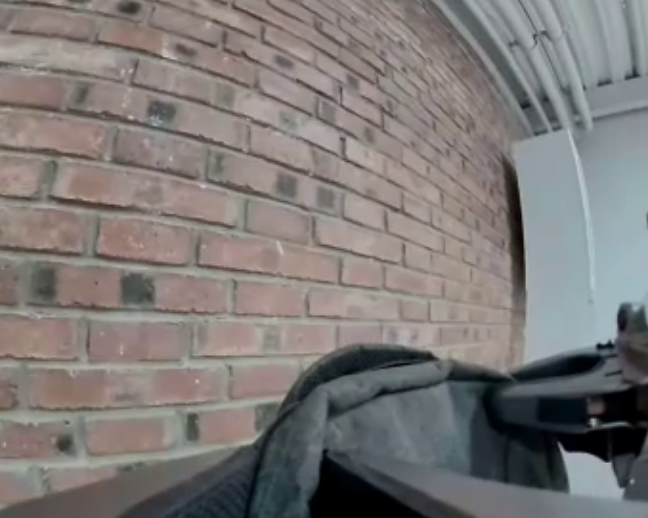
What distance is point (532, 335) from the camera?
41.58 inches

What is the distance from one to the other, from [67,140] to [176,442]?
400 millimetres

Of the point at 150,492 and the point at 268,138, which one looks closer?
the point at 150,492

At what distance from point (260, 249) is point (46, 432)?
361mm

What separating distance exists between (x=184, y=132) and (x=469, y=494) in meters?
0.443

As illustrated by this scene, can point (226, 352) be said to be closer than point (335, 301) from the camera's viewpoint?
Yes

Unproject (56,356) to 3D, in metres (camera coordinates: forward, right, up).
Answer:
(0.222, -0.288, -0.096)

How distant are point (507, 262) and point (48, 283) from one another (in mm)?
1411

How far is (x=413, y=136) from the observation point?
29.07 inches

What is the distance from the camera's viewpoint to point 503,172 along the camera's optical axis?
1.265 m

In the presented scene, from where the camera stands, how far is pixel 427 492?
0.062 m

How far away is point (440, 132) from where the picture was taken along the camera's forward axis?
85.3 cm

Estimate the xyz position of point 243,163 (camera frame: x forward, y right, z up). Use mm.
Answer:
(409, -114, 142)

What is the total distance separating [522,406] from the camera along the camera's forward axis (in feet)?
0.548

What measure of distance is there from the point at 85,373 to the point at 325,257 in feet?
1.263

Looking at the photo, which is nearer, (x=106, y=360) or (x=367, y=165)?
(x=106, y=360)

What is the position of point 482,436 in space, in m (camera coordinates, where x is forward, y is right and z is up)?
(0.166, 0.114, -0.118)

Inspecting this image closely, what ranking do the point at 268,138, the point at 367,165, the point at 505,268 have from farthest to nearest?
the point at 505,268 > the point at 367,165 > the point at 268,138

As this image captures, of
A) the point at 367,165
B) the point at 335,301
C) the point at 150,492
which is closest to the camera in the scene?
the point at 150,492

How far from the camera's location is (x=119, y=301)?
0.913 feet

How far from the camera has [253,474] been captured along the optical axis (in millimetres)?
81

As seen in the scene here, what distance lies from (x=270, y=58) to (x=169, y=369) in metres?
0.531

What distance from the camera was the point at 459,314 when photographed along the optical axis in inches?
31.36
